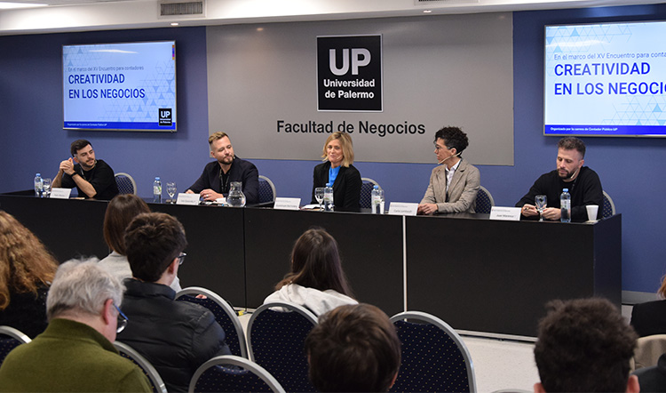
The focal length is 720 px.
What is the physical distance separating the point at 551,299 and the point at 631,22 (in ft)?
8.12

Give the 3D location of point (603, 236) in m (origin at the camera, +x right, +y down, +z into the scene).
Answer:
(1.70, 0.25, 4.53)

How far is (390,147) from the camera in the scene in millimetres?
6703

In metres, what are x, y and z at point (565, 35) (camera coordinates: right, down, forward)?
(1.88, -1.30, 5.84)

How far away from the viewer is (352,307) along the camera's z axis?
1631 mm

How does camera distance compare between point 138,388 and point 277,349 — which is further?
point 277,349

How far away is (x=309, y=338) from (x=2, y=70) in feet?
26.8

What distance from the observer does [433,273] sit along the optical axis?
4.83 m

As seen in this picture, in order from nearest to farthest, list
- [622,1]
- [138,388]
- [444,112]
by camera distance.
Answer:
1. [138,388]
2. [622,1]
3. [444,112]

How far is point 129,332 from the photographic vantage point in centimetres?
236

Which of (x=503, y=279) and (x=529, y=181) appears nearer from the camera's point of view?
(x=503, y=279)

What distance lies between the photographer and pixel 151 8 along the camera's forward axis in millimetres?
6895

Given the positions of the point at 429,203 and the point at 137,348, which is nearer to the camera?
the point at 137,348

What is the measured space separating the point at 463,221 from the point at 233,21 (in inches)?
132

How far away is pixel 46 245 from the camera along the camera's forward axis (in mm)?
6168

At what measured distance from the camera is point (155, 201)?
584 centimetres

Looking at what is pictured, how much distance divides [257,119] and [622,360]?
6.08 m

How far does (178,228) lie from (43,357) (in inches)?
38.6

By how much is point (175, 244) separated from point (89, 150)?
3.91m

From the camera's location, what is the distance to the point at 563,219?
452 cm

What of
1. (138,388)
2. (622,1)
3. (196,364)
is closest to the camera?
(138,388)

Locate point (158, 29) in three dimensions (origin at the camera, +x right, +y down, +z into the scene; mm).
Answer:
(-1823, -1739, 7539)

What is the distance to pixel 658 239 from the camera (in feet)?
18.9
